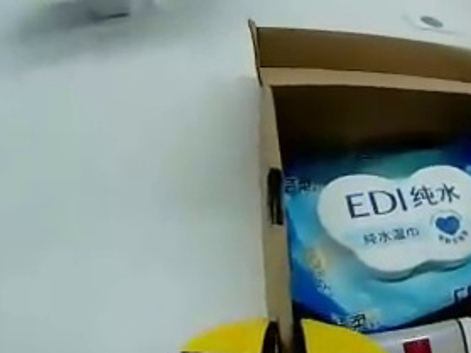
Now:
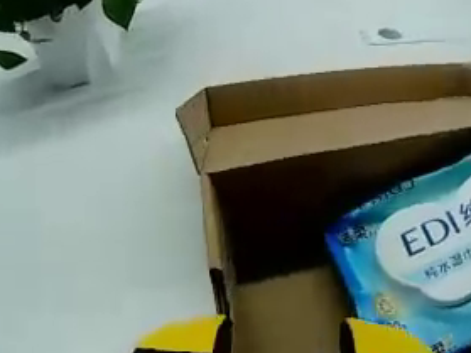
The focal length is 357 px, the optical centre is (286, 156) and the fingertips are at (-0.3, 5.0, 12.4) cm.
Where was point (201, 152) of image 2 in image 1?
[262, 72]
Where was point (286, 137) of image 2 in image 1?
[344, 77]
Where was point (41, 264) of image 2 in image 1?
[57, 178]
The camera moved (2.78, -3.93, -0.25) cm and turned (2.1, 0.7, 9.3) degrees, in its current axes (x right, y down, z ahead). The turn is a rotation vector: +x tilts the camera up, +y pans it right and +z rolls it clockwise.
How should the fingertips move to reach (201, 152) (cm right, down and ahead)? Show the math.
Same point in image 1: (262, 72)
Lens distortion: small
Without the rotation = (262, 72) rotated by (-2.1, -0.7, -9.3) degrees = (246, 91)
Disparity in y = 91 - 152 = -61 px
Pixels from centre = 91 - 156 = -65 px
Depth = (focal length * move down - pixels from centre * move ahead) / disparity = (357 * (-3.93) - (-65) * (-0.25)) / (-61) = (-1403.01 - 16.25) / (-61) = -1419.26 / (-61) = 23.3 cm
Right of the camera = (x - centre x) * depth / focal length = (201 - 286) * 23.3 / 357 = -5.5 cm
Down from the camera = (y - centre y) * depth / focal length = (152 - 156) * 23.3 / 357 = -0.3 cm
From the fingertips = (right, down, depth) - fingertips = (-5.5, -0.3, 23.3) - (-0.3, 5.0, 12.4) = (-5.2, -5.3, 10.9) cm
Between the fingers? no
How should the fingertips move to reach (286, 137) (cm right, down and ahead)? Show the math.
Same point in image 1: (344, 77)
Lens distortion: small
Without the rotation = (344, 77) rotated by (-2.1, -0.7, -9.3) degrees = (327, 83)
Disparity in y = 83 - 137 = -54 px
Pixels from centre = 83 - 156 = -73 px
Depth = (focal length * move down - pixels from centre * move ahead) / disparity = (357 * (-3.93) - (-73) * (-0.25)) / (-54) = (-1403.01 - 18.25) / (-54) = -1421.26 / (-54) = 26.3 cm
Right of the camera = (x - centre x) * depth / focal length = (286 - 286) * 26.3 / 357 = 0.0 cm
Down from the camera = (y - centre y) * depth / focal length = (137 - 156) * 26.3 / 357 = -1.4 cm
From the fingertips = (right, down, depth) - fingertips = (0.0, -1.4, 26.3) - (-0.3, 5.0, 12.4) = (0.3, -6.4, 13.9) cm
Between the fingers? no
